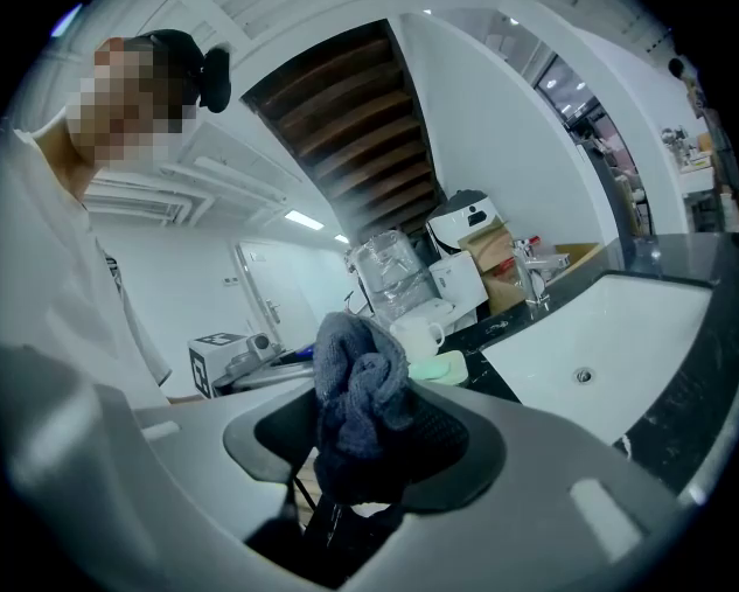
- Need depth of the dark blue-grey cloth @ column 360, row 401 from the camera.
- The camera is separated from the dark blue-grey cloth @ column 360, row 401 by 2.9 in.
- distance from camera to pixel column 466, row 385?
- The camera sees pixel column 466, row 385 at a depth of 10.2 in.
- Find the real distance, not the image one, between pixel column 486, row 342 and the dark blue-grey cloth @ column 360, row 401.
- The actual distance between pixel column 486, row 342 and the dark blue-grey cloth @ column 360, row 401 is close to 14.8 in.
